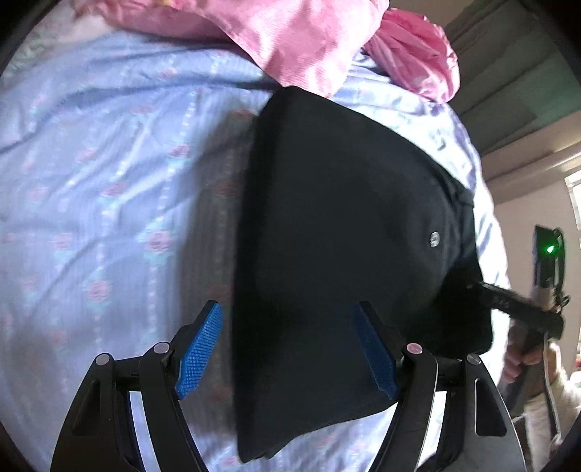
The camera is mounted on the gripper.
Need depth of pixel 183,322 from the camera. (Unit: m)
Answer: 0.149 m
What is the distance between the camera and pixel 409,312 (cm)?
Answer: 18.6 cm
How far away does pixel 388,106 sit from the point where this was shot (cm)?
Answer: 27.8 cm
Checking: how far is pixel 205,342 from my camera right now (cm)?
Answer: 8.8 cm
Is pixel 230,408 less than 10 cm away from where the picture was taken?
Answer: no
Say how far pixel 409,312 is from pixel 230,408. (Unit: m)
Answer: 0.184 m
